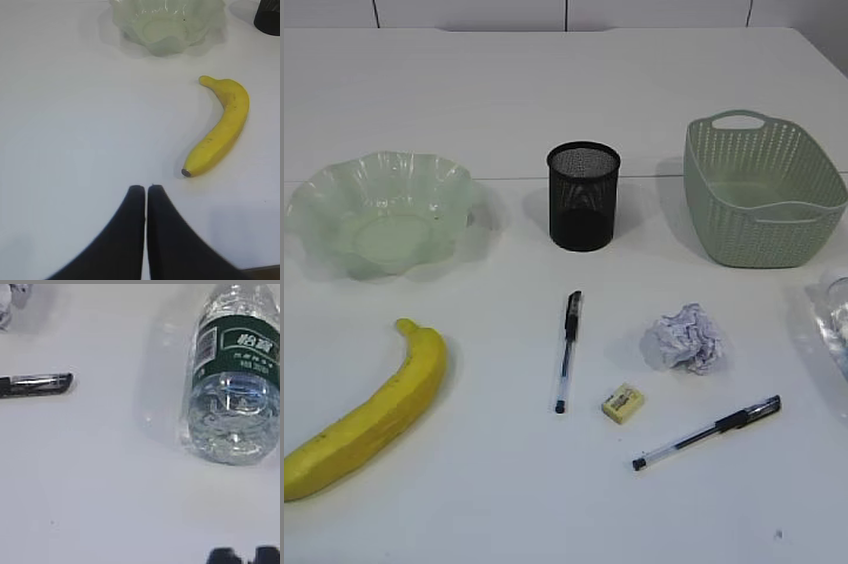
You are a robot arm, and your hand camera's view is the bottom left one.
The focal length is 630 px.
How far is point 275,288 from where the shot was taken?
1.729 ft

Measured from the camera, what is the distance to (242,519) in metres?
0.385

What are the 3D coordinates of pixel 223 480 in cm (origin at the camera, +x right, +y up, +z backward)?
(5.3, -3.6, -40.3)

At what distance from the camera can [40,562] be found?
362mm

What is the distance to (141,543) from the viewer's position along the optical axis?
37.2cm

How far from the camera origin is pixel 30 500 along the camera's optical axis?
385 mm

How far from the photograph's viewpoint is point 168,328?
48.5cm

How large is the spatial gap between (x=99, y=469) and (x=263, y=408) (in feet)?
0.357

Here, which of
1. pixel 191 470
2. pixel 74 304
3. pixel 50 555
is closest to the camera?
pixel 50 555

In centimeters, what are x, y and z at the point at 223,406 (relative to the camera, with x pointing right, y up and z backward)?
(4.9, 1.1, -37.0)

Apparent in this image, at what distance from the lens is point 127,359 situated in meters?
0.462

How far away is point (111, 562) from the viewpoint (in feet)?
1.194

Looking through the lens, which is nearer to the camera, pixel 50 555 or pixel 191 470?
pixel 50 555

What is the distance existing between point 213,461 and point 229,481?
0.017 meters

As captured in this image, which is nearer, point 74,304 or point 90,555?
point 90,555

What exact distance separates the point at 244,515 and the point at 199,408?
0.238 ft

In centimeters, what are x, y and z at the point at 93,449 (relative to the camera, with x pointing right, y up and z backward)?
(-2.9, -1.6, -41.1)

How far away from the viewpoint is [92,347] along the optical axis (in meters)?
0.466

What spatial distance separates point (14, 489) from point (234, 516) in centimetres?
13.1

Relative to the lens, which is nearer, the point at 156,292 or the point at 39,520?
the point at 39,520

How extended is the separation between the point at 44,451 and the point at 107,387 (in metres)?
0.066

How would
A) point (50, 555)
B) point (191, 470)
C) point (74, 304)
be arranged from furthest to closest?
point (74, 304)
point (191, 470)
point (50, 555)

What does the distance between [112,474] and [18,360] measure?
11.1 centimetres
